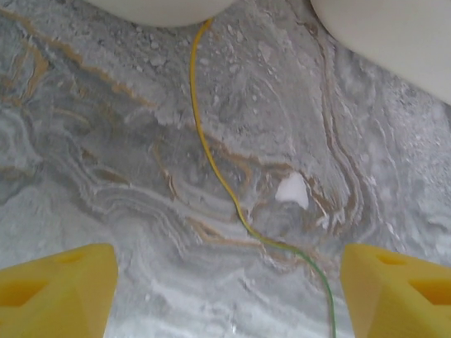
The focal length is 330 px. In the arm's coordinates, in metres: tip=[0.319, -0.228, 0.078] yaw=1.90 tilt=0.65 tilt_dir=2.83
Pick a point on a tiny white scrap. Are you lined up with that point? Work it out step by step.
Tiny white scrap: at (291, 188)
Spot straight below the gripper: (173, 223)
Gap right in the picture ≈ 0.065 m
Gap up in the picture ≈ 0.013 m
Picture right, in the arm's axes = (cos(yaw), sin(yaw)) = (cos(1.90), sin(1.90)) = (-0.323, 0.946)
Picture up, in the arm's axes = (-sin(yaw), cos(yaw)) = (-0.946, -0.323)
Move = gap right * picture right + gap up * picture up = 0.065 * (-0.323, 0.946) + 0.013 * (-0.946, -0.323) = (-0.033, 0.057) m
New position = tip + move = (0.319, -0.228) + (-0.033, 0.057) = (0.286, -0.171) m
Distance to move = sqrt((-0.033)^2 + 0.057^2) = 0.066 m
Lined up (within 0.02 m)? 0.066 >= 0.02, so no
